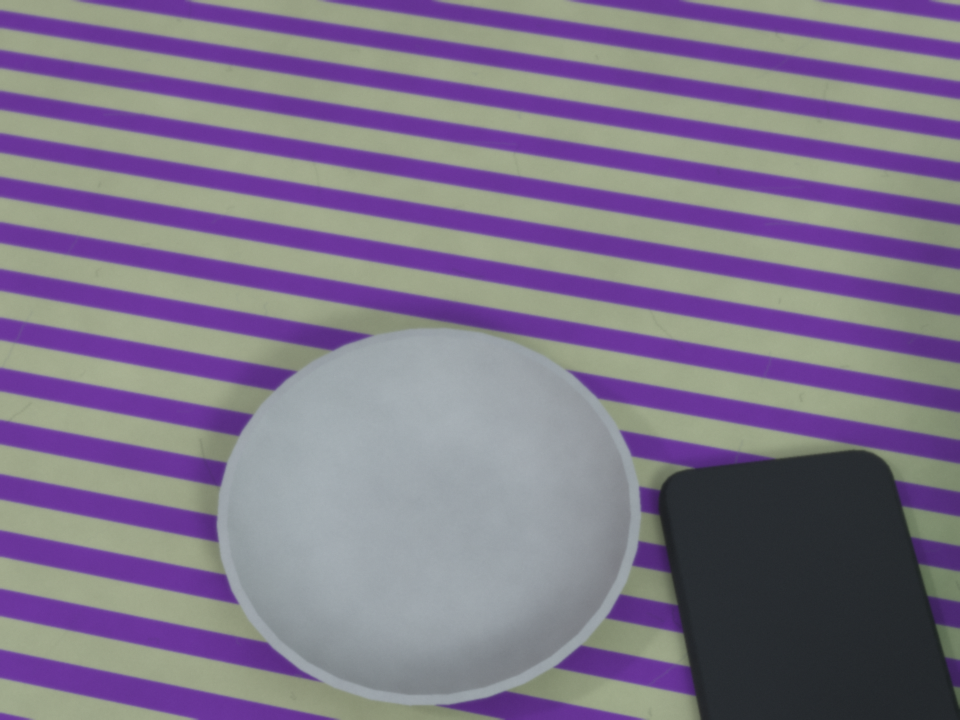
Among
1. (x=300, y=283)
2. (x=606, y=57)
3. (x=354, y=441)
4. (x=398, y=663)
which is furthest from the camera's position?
(x=606, y=57)

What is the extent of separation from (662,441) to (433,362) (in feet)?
0.26

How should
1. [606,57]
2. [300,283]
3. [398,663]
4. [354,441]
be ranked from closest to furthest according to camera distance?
[398,663] → [354,441] → [300,283] → [606,57]

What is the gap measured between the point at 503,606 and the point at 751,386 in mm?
114

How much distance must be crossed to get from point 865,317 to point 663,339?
0.07 m

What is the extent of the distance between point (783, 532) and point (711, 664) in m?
0.05

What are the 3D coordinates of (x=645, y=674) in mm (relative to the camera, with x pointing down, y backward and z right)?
(94, -530, 49)

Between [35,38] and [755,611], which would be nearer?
[755,611]

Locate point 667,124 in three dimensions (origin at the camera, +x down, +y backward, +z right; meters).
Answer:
(-0.085, -0.643, 0.068)

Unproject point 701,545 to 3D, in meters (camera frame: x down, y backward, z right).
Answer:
(0.057, -0.544, 0.068)

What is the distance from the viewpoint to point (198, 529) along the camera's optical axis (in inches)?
21.98

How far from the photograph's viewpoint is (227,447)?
1.883ft

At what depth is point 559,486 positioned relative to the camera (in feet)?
1.82

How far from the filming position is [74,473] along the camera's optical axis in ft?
1.87

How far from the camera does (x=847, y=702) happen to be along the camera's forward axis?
51.6 cm

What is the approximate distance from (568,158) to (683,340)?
8.6 centimetres

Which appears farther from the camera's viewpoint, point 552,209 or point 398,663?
point 552,209

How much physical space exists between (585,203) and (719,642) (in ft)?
0.57

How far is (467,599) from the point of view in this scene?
54.0cm

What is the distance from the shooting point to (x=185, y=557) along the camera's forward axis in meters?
0.55

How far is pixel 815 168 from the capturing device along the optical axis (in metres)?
0.63

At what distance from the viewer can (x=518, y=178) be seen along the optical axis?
631mm
